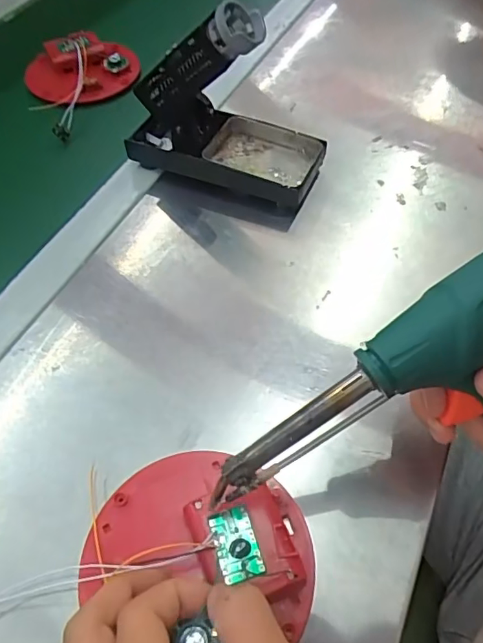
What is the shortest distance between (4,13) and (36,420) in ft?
2.183

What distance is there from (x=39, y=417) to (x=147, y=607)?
0.158 meters

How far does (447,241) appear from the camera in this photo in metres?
0.412

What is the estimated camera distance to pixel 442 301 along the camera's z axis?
0.746ft

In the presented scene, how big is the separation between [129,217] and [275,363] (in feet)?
0.630

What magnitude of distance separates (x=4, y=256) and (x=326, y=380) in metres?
0.507

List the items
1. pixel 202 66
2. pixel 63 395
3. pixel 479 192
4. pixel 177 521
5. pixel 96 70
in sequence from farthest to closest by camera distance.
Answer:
pixel 96 70 > pixel 479 192 > pixel 202 66 > pixel 63 395 > pixel 177 521

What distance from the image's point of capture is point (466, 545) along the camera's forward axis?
1.447 ft

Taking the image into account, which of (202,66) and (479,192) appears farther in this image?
(479,192)

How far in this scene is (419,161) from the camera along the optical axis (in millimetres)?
469

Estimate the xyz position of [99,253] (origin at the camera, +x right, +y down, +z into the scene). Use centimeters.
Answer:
(-11.6, -5.5, 41.5)

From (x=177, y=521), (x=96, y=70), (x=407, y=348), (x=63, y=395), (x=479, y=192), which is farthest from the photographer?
(x=96, y=70)

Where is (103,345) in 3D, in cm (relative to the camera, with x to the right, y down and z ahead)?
(-9.7, 1.7, 35.6)

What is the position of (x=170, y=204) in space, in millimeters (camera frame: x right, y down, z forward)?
(-66, -109, 474)

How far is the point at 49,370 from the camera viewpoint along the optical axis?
0.349 m

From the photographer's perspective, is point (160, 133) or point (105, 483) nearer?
point (105, 483)

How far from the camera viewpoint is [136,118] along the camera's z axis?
1.793 ft

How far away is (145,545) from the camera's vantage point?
275mm

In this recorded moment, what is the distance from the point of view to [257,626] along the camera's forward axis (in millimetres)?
198

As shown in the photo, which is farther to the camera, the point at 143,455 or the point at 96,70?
the point at 96,70

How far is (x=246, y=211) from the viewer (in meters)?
0.448

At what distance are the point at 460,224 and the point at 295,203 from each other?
141 millimetres

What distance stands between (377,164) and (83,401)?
33.2 cm
